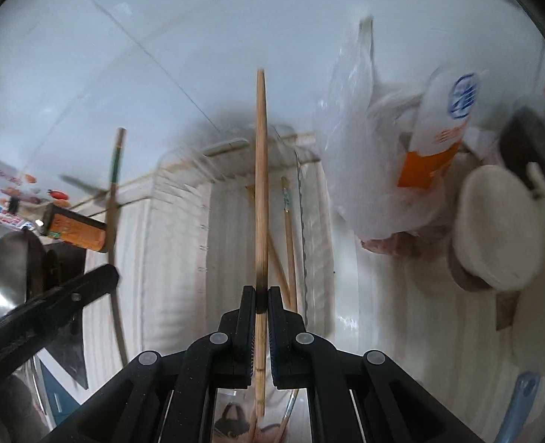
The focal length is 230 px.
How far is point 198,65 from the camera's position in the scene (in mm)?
144

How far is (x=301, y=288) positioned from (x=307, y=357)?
0.186 meters

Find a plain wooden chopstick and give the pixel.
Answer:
[260, 189]

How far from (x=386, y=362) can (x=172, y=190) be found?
1.127 ft

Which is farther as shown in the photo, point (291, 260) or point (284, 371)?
point (291, 260)

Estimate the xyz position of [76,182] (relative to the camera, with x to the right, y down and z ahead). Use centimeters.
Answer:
(-32.4, -7.0, 27.7)

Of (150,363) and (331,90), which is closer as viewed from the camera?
(150,363)

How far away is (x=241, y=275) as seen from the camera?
27.7cm

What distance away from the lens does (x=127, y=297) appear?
32.8cm

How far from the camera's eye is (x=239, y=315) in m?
0.092

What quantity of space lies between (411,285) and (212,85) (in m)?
0.278

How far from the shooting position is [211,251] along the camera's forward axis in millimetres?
299

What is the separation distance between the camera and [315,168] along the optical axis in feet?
0.932

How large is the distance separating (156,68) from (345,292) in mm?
281

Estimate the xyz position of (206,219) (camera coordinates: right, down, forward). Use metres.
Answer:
(-0.093, -0.003, 0.316)

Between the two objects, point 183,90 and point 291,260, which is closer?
point 183,90

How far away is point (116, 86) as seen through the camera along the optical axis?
14.2cm

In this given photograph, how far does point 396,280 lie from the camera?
0.724 feet
